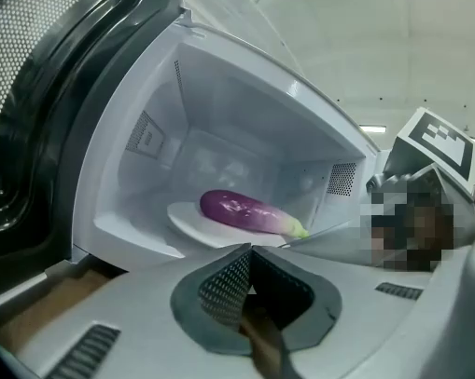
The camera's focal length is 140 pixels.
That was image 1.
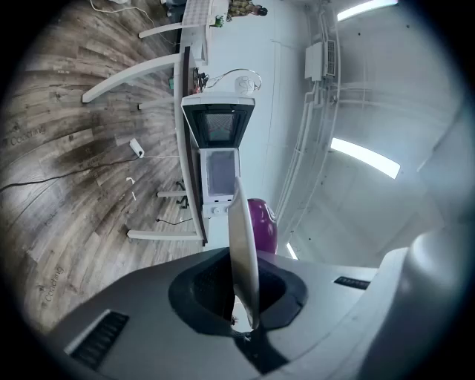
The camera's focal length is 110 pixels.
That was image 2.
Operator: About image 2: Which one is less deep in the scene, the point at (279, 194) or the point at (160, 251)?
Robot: the point at (160, 251)
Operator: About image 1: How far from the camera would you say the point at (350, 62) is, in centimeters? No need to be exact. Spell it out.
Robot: one hundred fifty centimetres
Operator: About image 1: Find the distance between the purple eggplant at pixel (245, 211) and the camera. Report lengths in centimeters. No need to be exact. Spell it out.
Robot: nineteen centimetres
